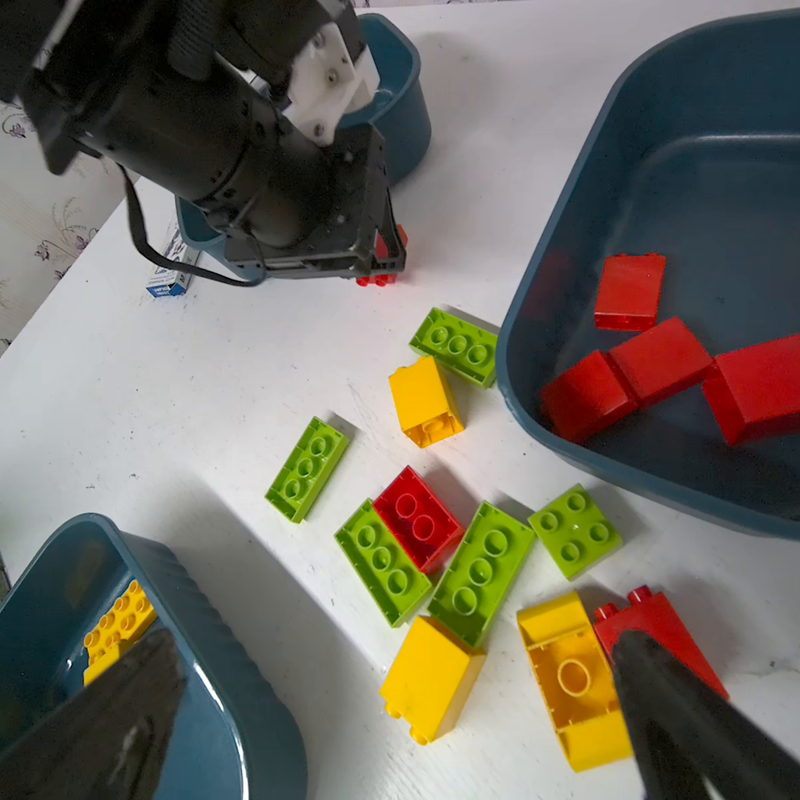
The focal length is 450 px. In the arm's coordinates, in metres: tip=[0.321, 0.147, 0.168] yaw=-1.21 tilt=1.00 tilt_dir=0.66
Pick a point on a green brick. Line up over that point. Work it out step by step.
Green brick: at (497, 543)
Spot straight below the gripper: (519, 644)
Offset right in the image ≈ -0.004 m
Offset up in the image ≈ 0.045 m
Image right, in the arm's axes = (cos(yaw), sin(yaw)) = (cos(-1.21), sin(-1.21)) = (0.353, -0.936)
Image up, in the arm's axes = (-sin(yaw), cos(yaw)) = (0.936, 0.353)
Move = offset right × image right + offset up × image up = -0.004 × (0.353, -0.936) + 0.045 × (0.936, 0.353) = (0.041, 0.020) m
Target = tip + move = (0.321, 0.147) + (0.041, 0.020) = (0.362, 0.167) m
Length of the move = √(0.041² + 0.020²) = 0.046 m
Lined up already (within 0.02 m)? 0.046 ≥ 0.02, so no
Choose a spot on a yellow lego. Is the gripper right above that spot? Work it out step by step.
Yellow lego: at (563, 648)
Spot straight below the gripper: (519, 644)
Offset right in the image ≈ 0.023 m
Offset up in the image ≈ -0.001 m
Image right, in the arm's axes = (cos(yaw), sin(yaw)) = (cos(-1.21), sin(-1.21)) = (0.353, -0.936)
Image up, in the arm's axes = (-sin(yaw), cos(yaw)) = (0.936, 0.353)
Move = offset right × image right + offset up × image up = 0.023 × (0.353, -0.936) + (-0.001) × (0.936, 0.353) = (0.007, -0.022) m
Target = tip + move = (0.321, 0.147) + (0.007, -0.022) = (0.328, 0.125) m
Length of the move = √(0.007² + (-0.022)²) = 0.023 m
Lined up (within 0.02 m)? 0.023 ≥ 0.02, so no
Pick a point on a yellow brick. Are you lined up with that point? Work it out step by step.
Yellow brick: at (421, 390)
Spot straight below the gripper: (519, 644)
Offset right in the image ≈ -0.036 m
Offset up in the image ≈ 0.129 m
Image right, in the arm's axes = (cos(yaw), sin(yaw)) = (cos(-1.21), sin(-1.21)) = (0.353, -0.936)
Image up, in the arm's axes = (-sin(yaw), cos(yaw)) = (0.936, 0.353)
Move = offset right × image right + offset up × image up = -0.036 × (0.353, -0.936) + 0.129 × (0.936, 0.353) = (0.108, 0.079) m
Target = tip + move = (0.321, 0.147) + (0.108, 0.079) = (0.429, 0.226) m
Length of the move = √(0.108² + 0.079²) = 0.134 m
Lined up (within 0.02 m)? 0.134 ≥ 0.02, so no
